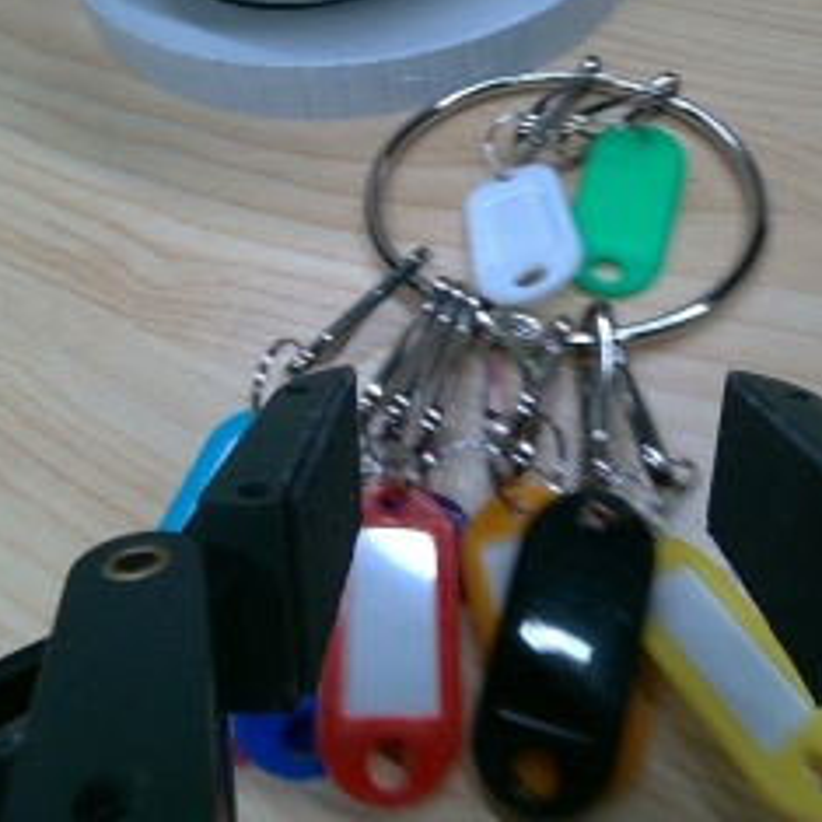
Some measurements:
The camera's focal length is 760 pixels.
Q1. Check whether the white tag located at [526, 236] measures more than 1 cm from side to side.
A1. yes

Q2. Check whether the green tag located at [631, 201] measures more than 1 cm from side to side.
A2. yes

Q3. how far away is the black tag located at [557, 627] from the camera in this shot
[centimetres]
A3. ~11.0 cm

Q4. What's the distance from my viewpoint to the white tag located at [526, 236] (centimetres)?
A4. ~16.1 cm

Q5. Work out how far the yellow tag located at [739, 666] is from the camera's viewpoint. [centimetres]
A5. ~11.5 cm

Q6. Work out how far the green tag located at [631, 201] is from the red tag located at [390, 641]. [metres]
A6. ~0.107 m

